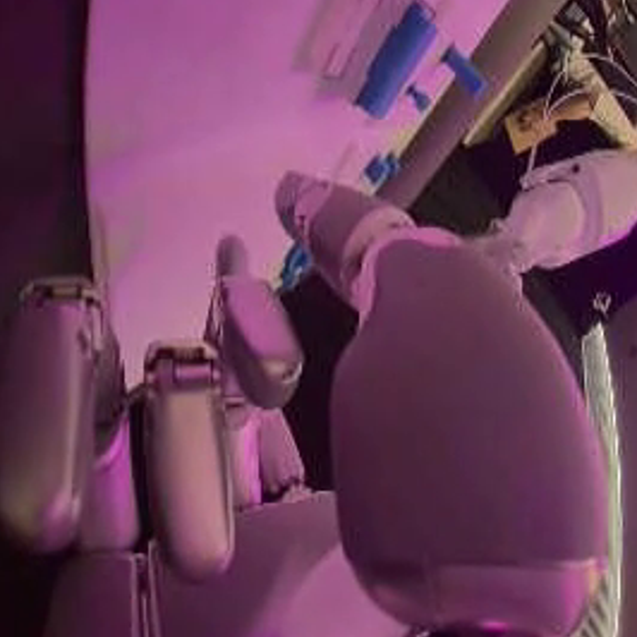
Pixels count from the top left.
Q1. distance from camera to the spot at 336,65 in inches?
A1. roughly 5.9 in

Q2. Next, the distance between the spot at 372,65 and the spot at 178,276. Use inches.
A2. roughly 6.7 in

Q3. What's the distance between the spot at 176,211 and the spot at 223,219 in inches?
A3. roughly 1.9 in

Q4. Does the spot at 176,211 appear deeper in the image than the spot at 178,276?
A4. no

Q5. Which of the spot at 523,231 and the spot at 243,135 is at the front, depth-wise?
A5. the spot at 243,135

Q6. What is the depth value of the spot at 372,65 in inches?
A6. roughly 6.4 in

